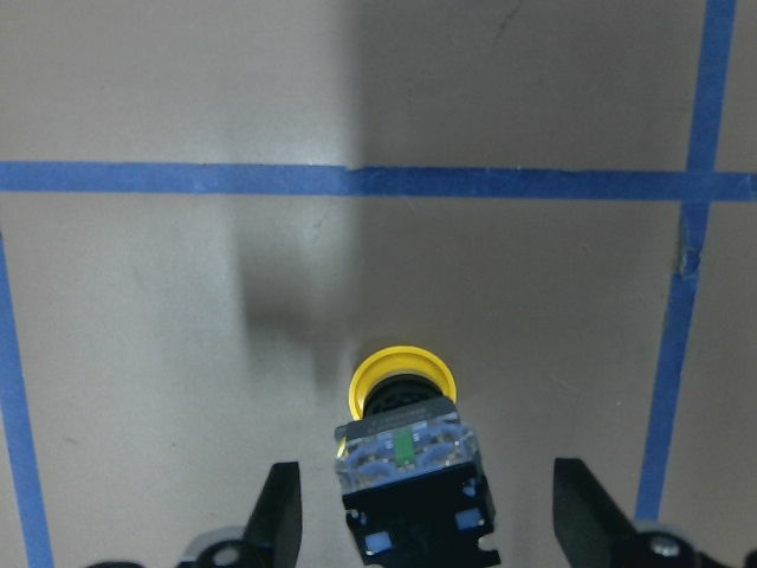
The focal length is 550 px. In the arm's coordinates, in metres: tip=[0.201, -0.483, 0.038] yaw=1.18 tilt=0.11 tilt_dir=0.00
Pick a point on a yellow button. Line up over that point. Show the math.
Yellow button: at (402, 450)
Going straight down, the gripper lands at: (424, 483)
Offset right in the image ≈ -0.007 m
Offset up in the image ≈ 0.019 m
Image right, in the arm's axes = (cos(yaw), sin(yaw)) = (cos(1.18), sin(1.18)) = (0.381, 0.925)
Image up, in the arm's axes = (-sin(yaw), cos(yaw)) = (-0.925, 0.381)
Move = offset right × image right + offset up × image up = -0.007 × (0.381, 0.925) + 0.019 × (-0.925, 0.381) = (-0.020, 0.001) m
Target = tip + move = (0.201, -0.483) + (-0.020, 0.001) = (0.181, -0.482) m
Distance to move = √((-0.020)² + 0.001²) = 0.02002 m
Lined up before the move (within 0.02 m)? 0.02002 ≥ 0.02, so no
